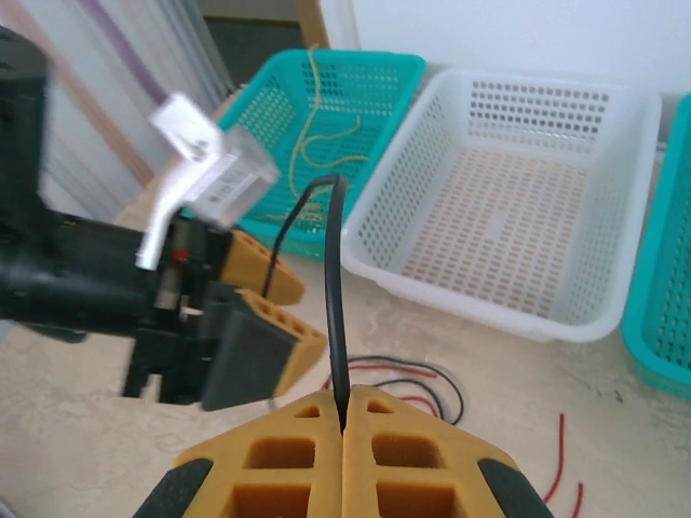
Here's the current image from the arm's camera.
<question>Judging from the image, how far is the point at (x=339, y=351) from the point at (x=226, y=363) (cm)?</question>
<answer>11.8</answer>
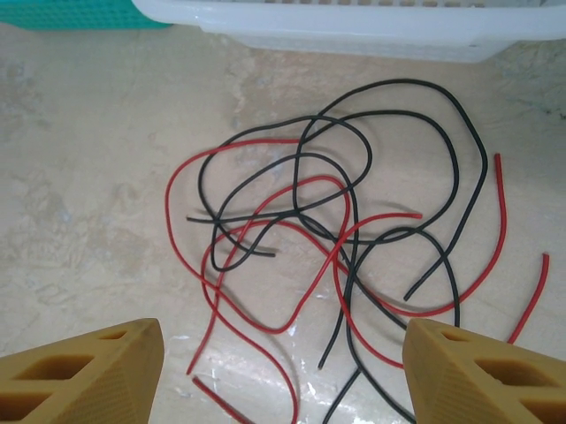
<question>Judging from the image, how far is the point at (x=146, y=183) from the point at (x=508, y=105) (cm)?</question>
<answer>29.6</answer>
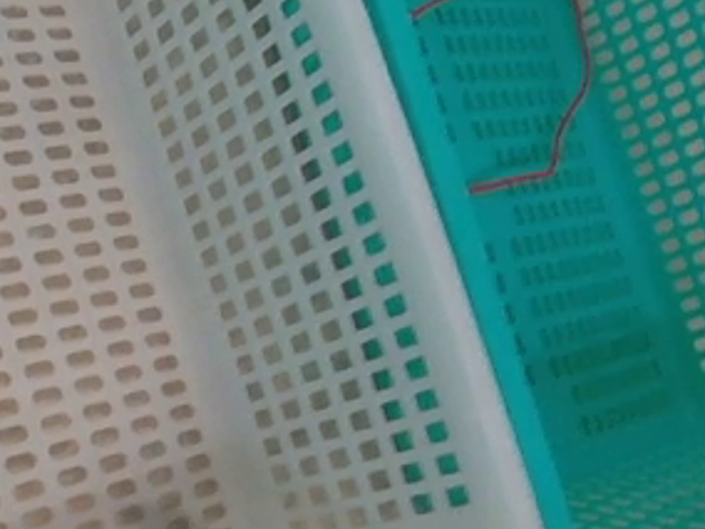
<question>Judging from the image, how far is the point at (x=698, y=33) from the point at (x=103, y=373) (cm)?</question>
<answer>35.0</answer>
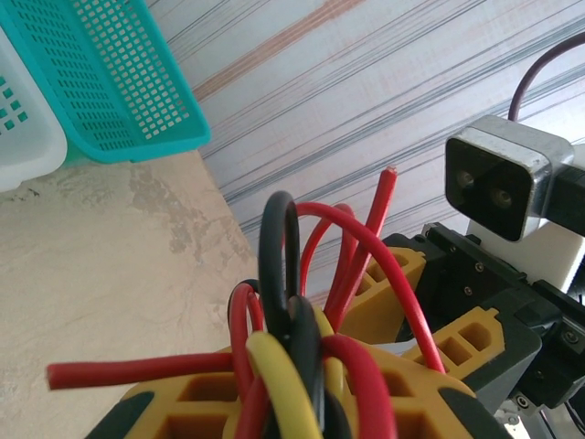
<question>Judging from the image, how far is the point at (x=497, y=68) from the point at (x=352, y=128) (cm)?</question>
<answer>26.9</answer>
